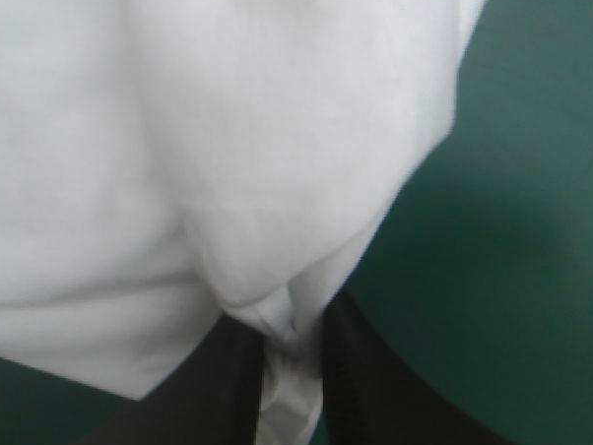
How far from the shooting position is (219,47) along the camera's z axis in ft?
0.296

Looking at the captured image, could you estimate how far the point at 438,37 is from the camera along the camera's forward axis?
9.1 cm

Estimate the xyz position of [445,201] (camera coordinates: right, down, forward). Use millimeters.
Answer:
(32, -5, 104)

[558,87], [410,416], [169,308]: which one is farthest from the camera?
[169,308]

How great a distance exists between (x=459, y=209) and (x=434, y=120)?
20 millimetres

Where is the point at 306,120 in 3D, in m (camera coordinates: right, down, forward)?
(0.002, -0.020, 0.096)

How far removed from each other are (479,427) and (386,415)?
0.012m

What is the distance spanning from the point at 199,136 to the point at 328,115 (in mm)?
26

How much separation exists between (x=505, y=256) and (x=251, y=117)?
0.062 meters

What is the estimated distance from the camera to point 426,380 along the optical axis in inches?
4.87

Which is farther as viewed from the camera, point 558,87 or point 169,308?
point 169,308

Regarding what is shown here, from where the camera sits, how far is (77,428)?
0.146 meters

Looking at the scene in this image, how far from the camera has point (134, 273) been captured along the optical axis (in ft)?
0.389

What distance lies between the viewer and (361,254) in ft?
0.362

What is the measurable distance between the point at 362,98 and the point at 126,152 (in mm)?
53

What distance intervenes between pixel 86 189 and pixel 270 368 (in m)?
0.061

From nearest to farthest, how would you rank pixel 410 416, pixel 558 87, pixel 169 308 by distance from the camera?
1. pixel 410 416
2. pixel 558 87
3. pixel 169 308

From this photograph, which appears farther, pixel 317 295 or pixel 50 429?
pixel 50 429

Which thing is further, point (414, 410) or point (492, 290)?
point (492, 290)

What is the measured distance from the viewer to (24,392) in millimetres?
143

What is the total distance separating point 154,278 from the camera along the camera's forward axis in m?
0.120

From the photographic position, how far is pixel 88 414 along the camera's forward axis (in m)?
0.143

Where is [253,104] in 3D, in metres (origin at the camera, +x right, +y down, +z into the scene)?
(-0.008, -0.023, 0.094)
